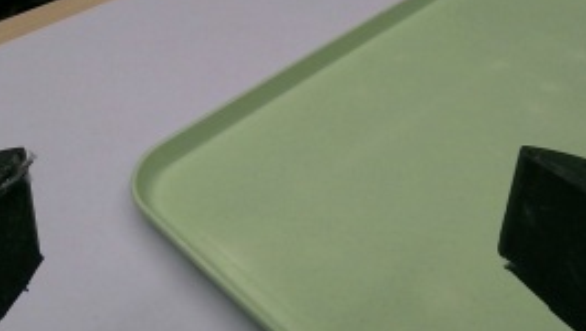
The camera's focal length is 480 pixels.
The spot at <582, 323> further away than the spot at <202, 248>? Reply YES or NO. NO
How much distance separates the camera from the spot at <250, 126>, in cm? 27.8 cm
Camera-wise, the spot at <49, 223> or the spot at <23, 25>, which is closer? the spot at <49, 223>
